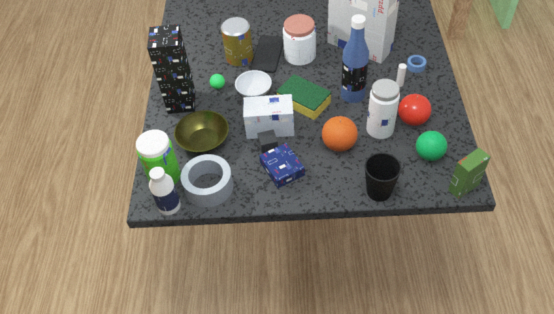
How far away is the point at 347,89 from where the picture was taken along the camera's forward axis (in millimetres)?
1298

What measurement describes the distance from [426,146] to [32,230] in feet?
5.459

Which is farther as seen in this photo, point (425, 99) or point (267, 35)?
point (267, 35)

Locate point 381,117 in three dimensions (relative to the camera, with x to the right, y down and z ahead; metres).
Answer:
(0.232, -0.087, 1.187)

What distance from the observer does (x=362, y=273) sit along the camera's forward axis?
1.955 meters

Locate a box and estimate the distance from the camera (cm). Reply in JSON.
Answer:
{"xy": [468, 173], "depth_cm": 106.5}

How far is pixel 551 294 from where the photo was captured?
1867 millimetres

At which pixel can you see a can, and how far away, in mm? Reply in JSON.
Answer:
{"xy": [237, 41], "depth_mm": 1362}

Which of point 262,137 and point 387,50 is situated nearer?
point 262,137

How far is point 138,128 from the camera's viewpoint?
2.457 metres

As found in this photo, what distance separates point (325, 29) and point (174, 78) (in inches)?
19.13

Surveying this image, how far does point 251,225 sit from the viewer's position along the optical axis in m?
2.106

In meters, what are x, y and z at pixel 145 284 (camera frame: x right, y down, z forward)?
(-0.484, 0.467, 1.976)

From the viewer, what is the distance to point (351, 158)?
4.007ft

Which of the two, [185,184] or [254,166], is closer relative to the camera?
[185,184]

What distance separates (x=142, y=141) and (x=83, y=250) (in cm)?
113.5

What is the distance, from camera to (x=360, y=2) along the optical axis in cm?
131.0

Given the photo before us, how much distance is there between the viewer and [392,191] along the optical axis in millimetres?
1159

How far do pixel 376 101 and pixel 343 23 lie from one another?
0.322 meters
